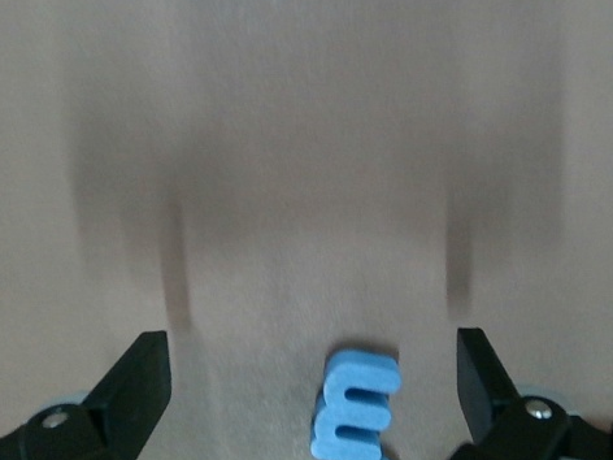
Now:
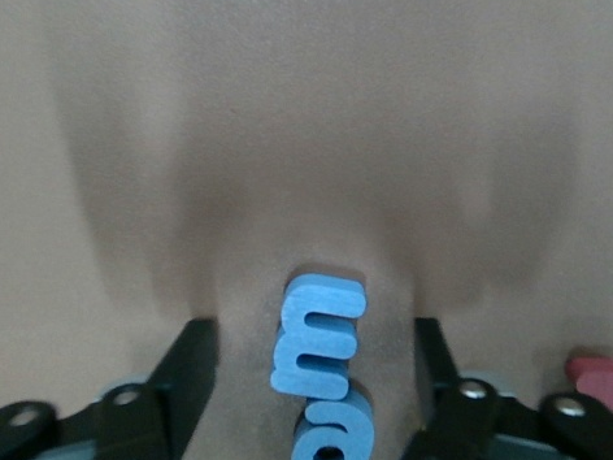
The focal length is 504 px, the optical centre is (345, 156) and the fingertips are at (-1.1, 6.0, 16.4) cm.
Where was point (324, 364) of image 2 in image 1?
[360, 434]
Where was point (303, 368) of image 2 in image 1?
[341, 438]
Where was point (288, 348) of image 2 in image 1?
[328, 419]
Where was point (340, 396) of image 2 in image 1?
out of view
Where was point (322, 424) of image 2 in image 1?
out of view
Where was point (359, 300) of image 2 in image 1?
[395, 378]
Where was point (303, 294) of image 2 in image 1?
[344, 371]
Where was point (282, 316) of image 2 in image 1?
[324, 391]
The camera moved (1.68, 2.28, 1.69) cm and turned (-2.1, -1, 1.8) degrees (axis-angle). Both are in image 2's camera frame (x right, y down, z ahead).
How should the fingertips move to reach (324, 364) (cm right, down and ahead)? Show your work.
In image 1: (360, 434)
Lens distortion: small
With the camera's turn undone = (360, 434) rotated by (2.1, 1, -1.8) degrees = (377, 410)
Shift in x = 377 − 324 = 53 px
Pixels from centre = 377 − 345 = 32 px
Depth = (focal length × move right − pixels from centre × move ahead) ÷ shift = (504 × 1.68 − 32 × 1.69) ÷ 53 = (846.72 − 54.08) ÷ 53 = 792.64 ÷ 53 = 15.0 cm
Right of the camera = (x − centre x) × depth ÷ focal length = (324 − 345) × 15.0 ÷ 504 = -0.6 cm
Down from the camera = (y − centre y) × depth ÷ focal length = (364 − 156) × 15.0 ÷ 504 = 6.2 cm
Offset = (right, down, depth) − fingertips = (-0.6, 6.2, 15.0) − (-1.1, 6.0, 16.4) = (0.5, 0.2, -1.4) cm
Between the fingers? yes
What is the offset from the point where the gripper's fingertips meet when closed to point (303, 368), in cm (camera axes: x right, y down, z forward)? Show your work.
In image 1: (341, 438)
Lens distortion: small
With the camera's turn undone = (341, 438) rotated by (2.1, 1, -1.8) degrees = (358, 414)
Shift in x = 358 − 303 = 55 px
Pixels from centre = 358 − 345 = 13 px
Depth = (focal length × move right − pixels from centre × move ahead) ÷ shift = (504 × 1.68 − 13 × 1.69) ÷ 55 = (846.72 − 21.97) ÷ 55 = 824.75 ÷ 55 = 15.0 cm
Right of the camera = (x − centre x) × depth ÷ focal length = (303 − 345) × 15.0 ÷ 504 = -1.2 cm
Down from the camera = (y − centre y) × depth ÷ focal length = (368 − 156) × 15.0 ÷ 504 = 6.3 cm
Offset = (right, down, depth) − fingertips = (-1.2, 6.3, 15.0) − (-1.1, 6.0, 16.4) = (-0.1, 0.3, -1.4) cm
Between the fingers? yes
